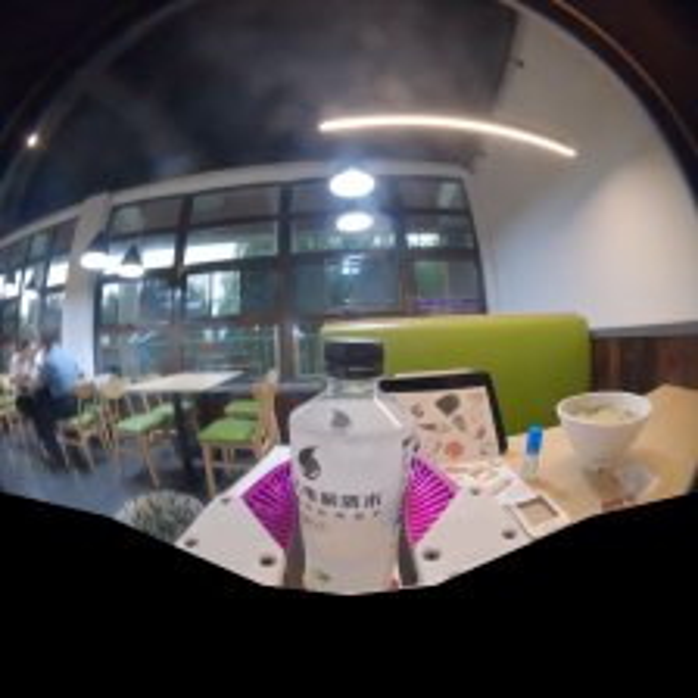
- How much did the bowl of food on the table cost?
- I can't tell the bowl of food's price from the photo.
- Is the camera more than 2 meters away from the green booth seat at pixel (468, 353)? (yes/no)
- no
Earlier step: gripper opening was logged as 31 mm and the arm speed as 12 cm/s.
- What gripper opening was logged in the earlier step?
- 31 mm
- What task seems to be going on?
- Gripping or moving a bottle
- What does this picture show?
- It shows a gripper around a clear bottle with a black cap in a restaurant, with a bowl of food, a green booth seat, and wooden chairs with green seats nearby.
